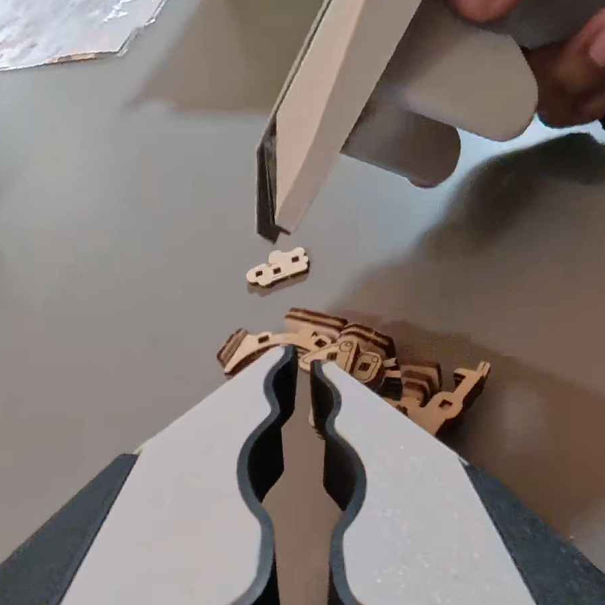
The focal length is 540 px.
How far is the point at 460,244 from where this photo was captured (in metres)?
0.218

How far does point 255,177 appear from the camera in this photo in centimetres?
28.2

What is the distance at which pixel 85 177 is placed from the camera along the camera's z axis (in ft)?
1.074

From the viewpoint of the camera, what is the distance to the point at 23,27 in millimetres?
482

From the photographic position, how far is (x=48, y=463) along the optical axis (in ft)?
0.686

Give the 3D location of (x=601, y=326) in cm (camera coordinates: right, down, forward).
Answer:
(9.9, 1.0, 17.8)

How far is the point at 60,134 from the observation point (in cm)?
36.4

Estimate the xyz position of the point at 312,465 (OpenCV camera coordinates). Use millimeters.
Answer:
(4, 57, 176)

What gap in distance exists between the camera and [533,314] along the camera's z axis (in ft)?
0.618

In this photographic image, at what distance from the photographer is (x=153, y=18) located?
0.420 meters

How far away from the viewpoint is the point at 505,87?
6.01 inches

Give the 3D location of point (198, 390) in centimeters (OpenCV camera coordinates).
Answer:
(-4.1, 3.7, 21.0)
